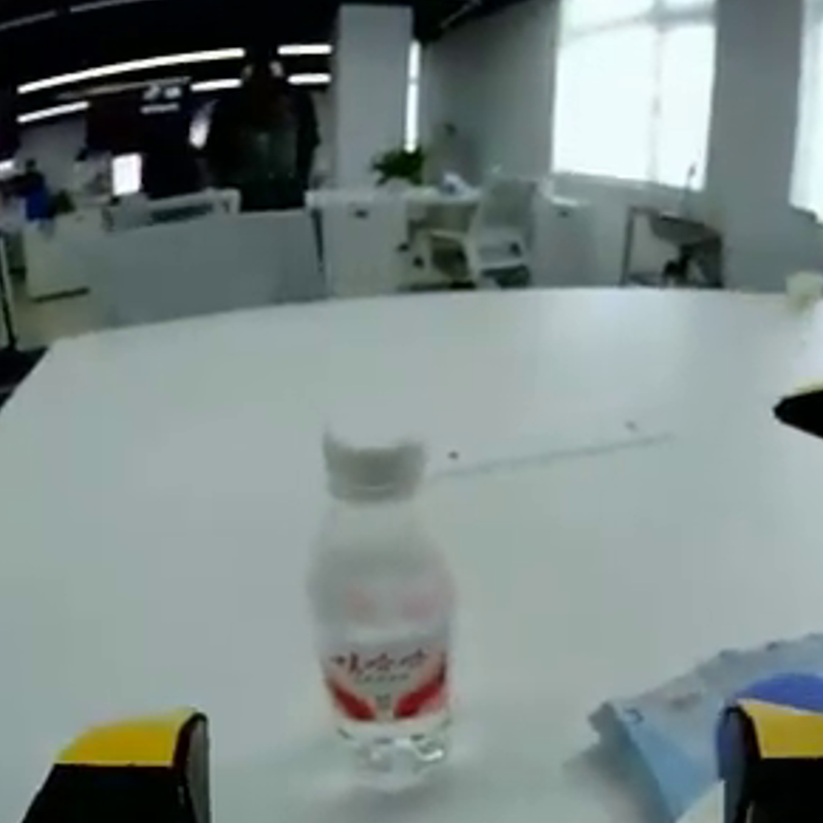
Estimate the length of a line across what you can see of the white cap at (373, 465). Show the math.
True size ≈ 2.9 cm
Opposite edges: (326, 465), (422, 465)
Apparent size = 422 − 326 = 96 px
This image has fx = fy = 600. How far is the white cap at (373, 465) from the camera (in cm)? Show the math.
Depth = focal length × true size / apparent size = 600 × 2.9 / 96 = 18.1 cm
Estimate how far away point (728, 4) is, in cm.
224.4
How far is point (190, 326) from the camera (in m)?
0.903
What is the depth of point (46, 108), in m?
3.723
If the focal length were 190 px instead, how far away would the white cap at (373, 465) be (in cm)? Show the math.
Depth = focal length × true size / apparent size = 190 × 2.9 / 96 = 5.7 cm
